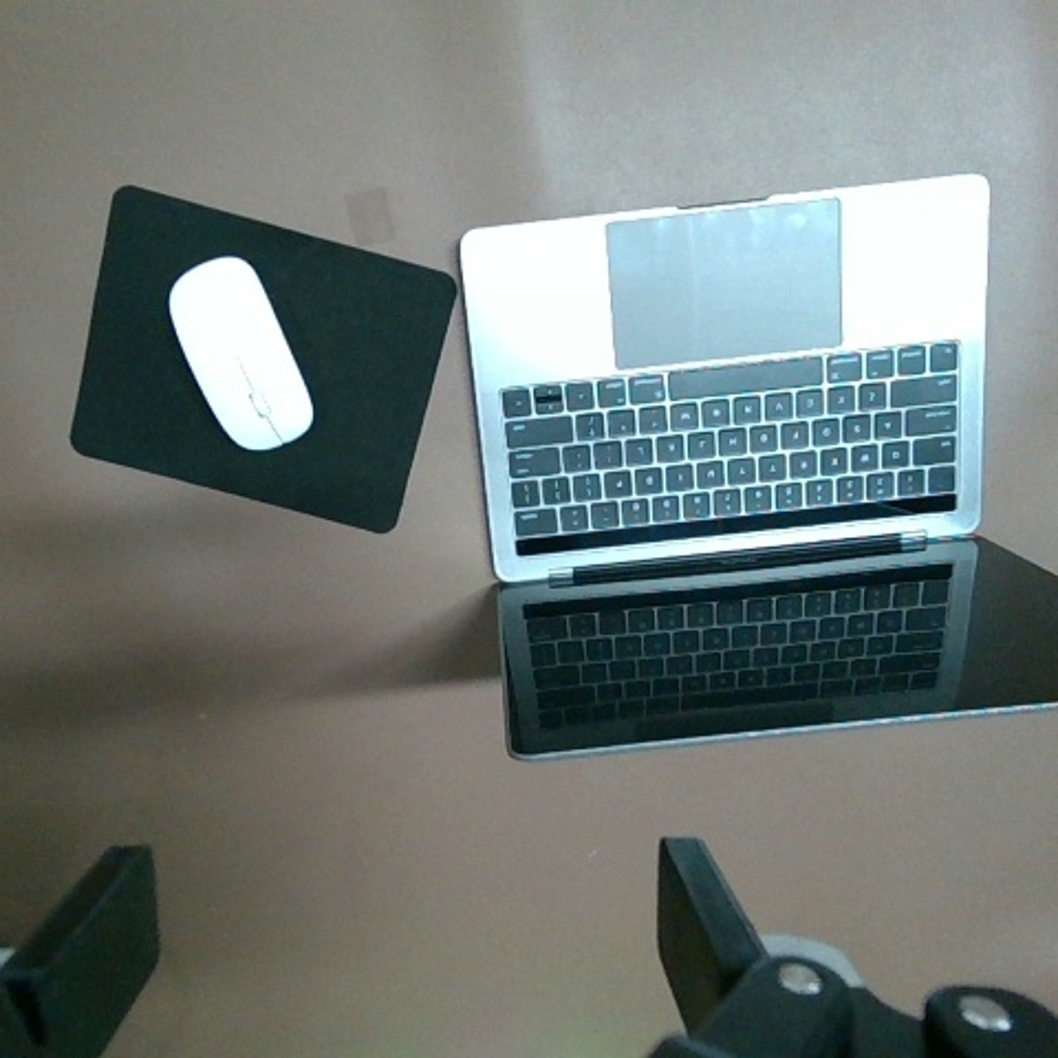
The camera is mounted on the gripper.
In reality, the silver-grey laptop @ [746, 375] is 206 millimetres wide.
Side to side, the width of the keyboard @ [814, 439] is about 99 millimetres.
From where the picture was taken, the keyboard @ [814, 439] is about 514 millimetres away.
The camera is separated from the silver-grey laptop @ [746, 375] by 505 millimetres.
